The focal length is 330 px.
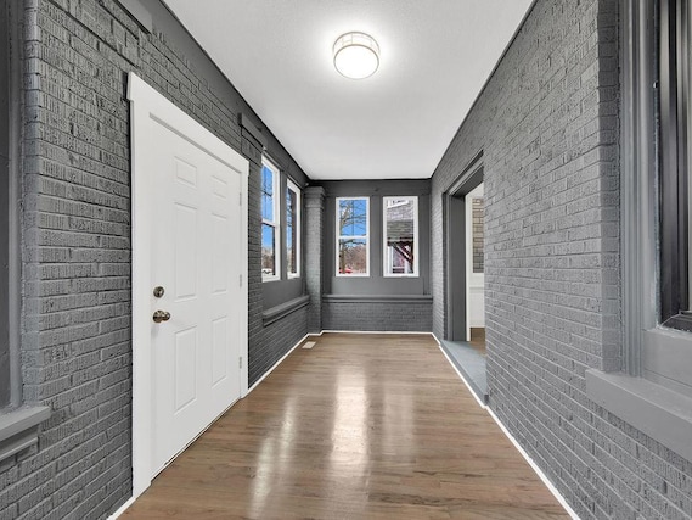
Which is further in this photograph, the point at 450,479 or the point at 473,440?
the point at 473,440

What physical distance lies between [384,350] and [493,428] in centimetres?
224

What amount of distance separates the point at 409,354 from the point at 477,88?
3.10 meters

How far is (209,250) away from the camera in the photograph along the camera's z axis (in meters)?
2.43

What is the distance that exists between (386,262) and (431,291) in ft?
3.00

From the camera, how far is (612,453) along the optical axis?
4.09 ft

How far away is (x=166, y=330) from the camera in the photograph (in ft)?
6.46

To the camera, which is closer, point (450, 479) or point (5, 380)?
point (5, 380)

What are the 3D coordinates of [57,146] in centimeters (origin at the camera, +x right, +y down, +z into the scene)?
(-113, -44, 136)

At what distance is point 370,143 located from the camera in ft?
13.2

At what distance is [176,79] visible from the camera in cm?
211

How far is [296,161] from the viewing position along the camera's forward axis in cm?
480

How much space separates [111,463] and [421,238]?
4.92 m

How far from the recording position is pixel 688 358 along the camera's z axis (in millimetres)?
1028

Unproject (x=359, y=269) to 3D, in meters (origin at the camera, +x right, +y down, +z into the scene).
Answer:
(0.25, 0.17, 5.82)

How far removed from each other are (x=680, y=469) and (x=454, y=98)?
2799 mm

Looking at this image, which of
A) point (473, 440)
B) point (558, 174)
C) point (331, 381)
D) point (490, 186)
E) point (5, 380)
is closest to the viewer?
point (5, 380)

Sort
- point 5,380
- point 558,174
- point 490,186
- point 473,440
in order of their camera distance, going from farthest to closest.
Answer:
point 490,186
point 473,440
point 558,174
point 5,380

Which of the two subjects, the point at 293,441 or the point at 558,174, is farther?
the point at 293,441

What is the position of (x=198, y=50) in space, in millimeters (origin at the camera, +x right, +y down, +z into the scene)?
(-994, -1423, 2309)

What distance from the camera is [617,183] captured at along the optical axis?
50.4 inches

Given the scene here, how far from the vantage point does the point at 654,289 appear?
118 cm

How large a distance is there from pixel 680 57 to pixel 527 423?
1.88 metres
